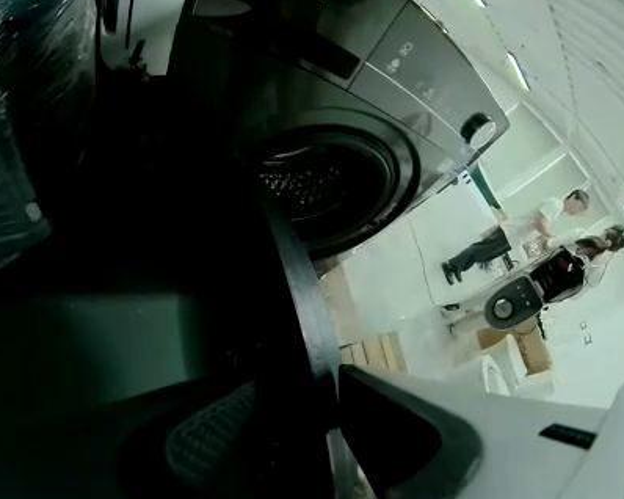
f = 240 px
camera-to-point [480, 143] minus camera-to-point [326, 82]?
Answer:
The offset in depth of point [480, 143] relative to point [326, 82] is 129mm.
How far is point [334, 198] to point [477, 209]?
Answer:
distance from point [334, 198] to point [477, 209] is roughly 3244mm
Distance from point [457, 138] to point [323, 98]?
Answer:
Taking depth into account, point [323, 98] and point [457, 138] are 269mm apart.
